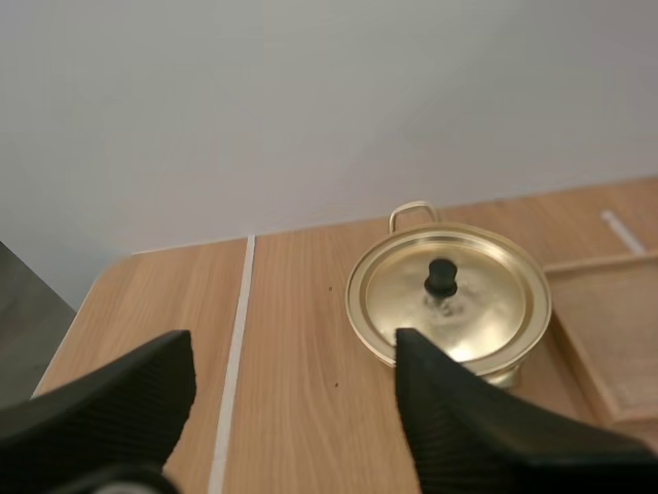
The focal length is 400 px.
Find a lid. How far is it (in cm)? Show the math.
Location: (455, 282)
Endpoints: (359, 261), (537, 341)
Size in the image = sqrt((537 - 359)**2 + (341 - 261)**2) = 195 px
Real size ~ 16.6 cm
Distance = focal length * real size / size in the image = 400 * 16.6 / 195 = 34.1 cm
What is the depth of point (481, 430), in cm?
6.1
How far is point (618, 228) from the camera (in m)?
0.472
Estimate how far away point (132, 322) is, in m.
0.472
